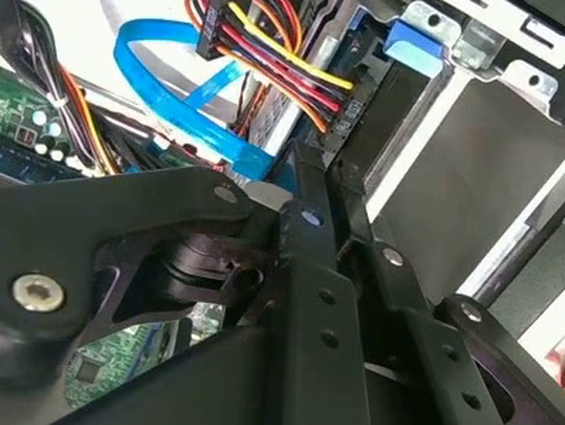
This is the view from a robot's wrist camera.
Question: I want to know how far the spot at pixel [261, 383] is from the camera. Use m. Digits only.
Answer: 0.078

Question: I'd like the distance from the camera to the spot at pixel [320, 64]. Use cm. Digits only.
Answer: 17.4

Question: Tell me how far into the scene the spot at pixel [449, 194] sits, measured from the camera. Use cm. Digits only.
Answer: 26.7

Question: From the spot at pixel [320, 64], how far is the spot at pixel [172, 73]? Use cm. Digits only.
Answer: 17.3

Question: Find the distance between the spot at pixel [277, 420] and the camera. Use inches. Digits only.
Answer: 2.6

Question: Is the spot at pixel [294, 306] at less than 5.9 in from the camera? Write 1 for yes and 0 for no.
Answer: 1

